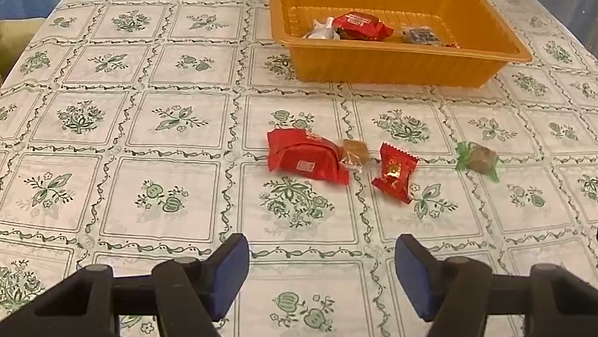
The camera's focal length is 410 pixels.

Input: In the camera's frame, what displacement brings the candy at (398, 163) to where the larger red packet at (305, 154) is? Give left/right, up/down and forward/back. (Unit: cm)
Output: left: 7.2; up: 0.8; back: 1.3
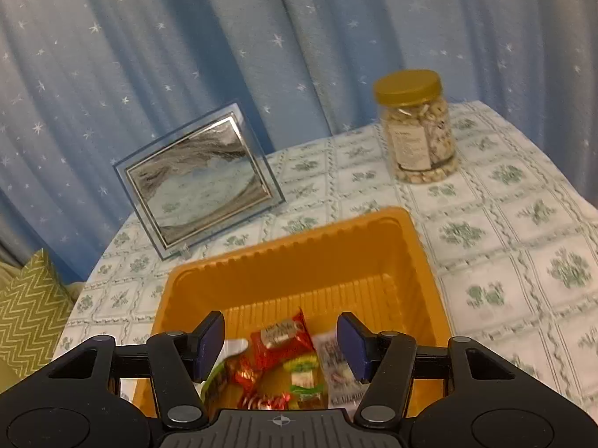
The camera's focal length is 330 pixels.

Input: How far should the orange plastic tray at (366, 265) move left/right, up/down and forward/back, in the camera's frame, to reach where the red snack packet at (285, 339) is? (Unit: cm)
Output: left: 8.3; down: 6.4; back: 4.1
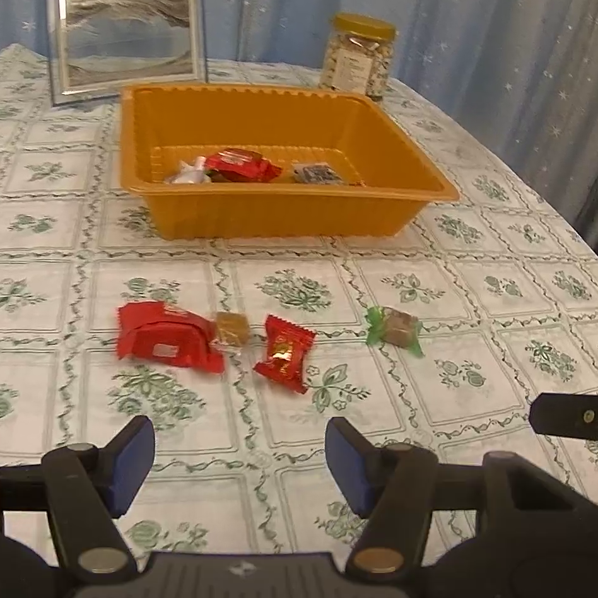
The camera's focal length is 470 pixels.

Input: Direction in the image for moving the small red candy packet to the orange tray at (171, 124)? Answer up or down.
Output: up
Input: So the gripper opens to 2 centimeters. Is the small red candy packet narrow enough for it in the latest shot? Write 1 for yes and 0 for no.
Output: 0
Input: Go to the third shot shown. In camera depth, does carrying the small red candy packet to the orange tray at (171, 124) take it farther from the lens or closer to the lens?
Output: farther
